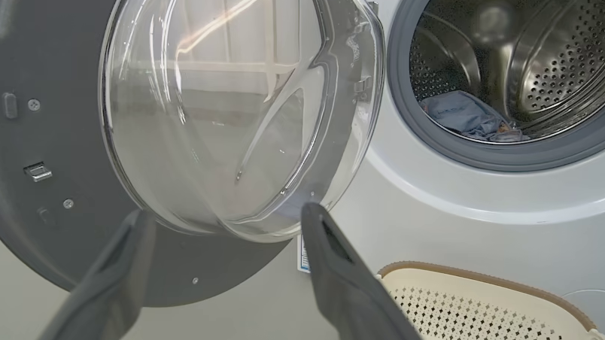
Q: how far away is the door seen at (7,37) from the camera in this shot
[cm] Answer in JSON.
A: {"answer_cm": 17.4}
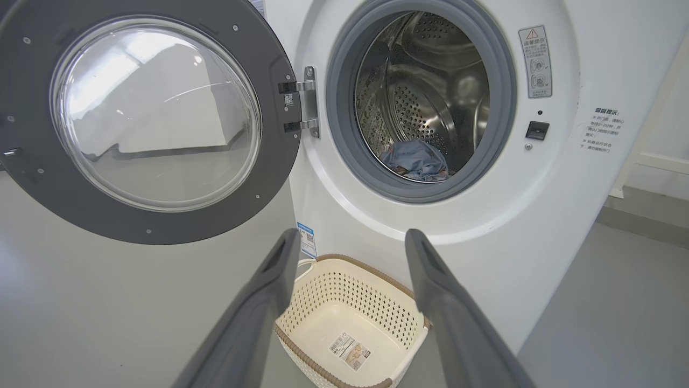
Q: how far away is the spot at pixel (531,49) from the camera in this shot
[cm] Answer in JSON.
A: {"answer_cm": 29.4}
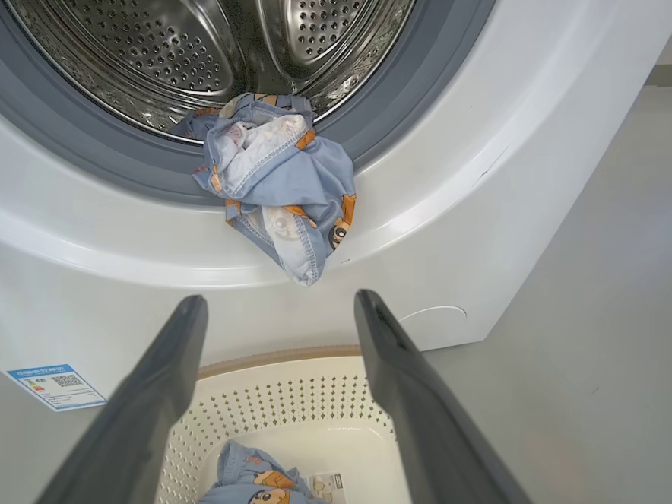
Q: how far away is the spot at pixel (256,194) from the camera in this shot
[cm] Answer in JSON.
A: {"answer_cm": 24.2}
